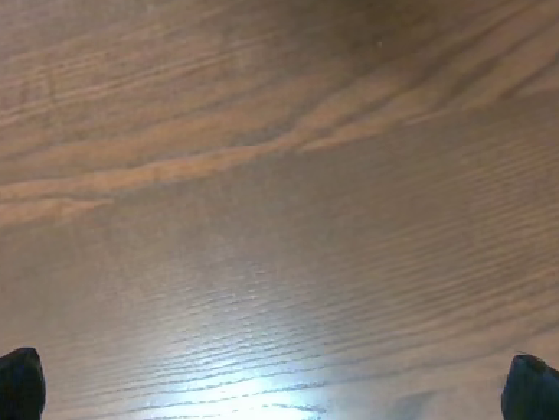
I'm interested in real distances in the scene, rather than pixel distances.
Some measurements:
The spot at column 460, row 296 and the spot at column 183, row 7: distance? A rough figure will do. Use a full sentence.
=> Going straight from the spot at column 460, row 296 to the spot at column 183, row 7 covers 28 cm.
Can you tell how far the spot at column 20, row 44 is from the camera? A rough figure will do. Use a full sentence.
=> The z-distance from the camera to the spot at column 20, row 44 is 35 cm.
Along the viewing direction, how far away is the spot at column 18, row 257? A rough figure will do. Use a full sentence.
=> The camera is separated from the spot at column 18, row 257 by 35 cm.
How far away from the viewer does the spot at column 546, row 149 sit? A rough figure will do. Use a full sentence.
=> The picture puts the spot at column 546, row 149 at a depth of 32 cm.
Straight-line distance, the spot at column 434, row 283 to the spot at column 546, row 149? A rough figure will do. Use a full sentence.
=> The actual distance between the spot at column 434, row 283 and the spot at column 546, row 149 is close to 12 cm.
So how far away from us is the spot at column 546, row 189 in this picture? A rough figure will do. Use a full sentence.
=> Along the camera's viewing axis, the spot at column 546, row 189 is 31 cm out.
